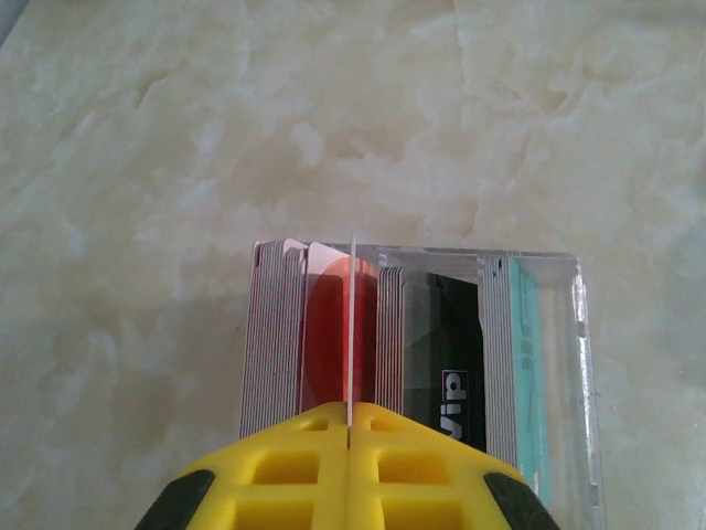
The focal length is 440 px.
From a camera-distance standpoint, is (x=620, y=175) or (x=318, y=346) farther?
(x=620, y=175)

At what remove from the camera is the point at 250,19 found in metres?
0.247

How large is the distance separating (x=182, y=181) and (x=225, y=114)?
44mm

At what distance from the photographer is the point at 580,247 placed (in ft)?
0.629

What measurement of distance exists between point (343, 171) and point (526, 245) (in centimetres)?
9.4

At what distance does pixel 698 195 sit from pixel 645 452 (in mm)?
112

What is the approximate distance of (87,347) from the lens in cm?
21.8

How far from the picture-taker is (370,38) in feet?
0.762

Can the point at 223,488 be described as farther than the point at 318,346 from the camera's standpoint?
No

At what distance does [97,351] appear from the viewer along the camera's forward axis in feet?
0.711

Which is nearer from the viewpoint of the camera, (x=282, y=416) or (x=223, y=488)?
(x=223, y=488)

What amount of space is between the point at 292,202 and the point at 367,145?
0.156 feet

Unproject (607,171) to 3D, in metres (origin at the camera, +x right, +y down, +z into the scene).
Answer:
(0.120, -0.044, 0.197)

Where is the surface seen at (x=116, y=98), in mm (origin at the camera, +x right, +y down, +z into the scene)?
(-133, -99, 250)

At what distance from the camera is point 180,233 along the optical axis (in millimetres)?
224

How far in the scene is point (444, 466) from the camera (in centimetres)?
6.8

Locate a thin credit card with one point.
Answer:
(351,332)

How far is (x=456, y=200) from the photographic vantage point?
0.205 meters
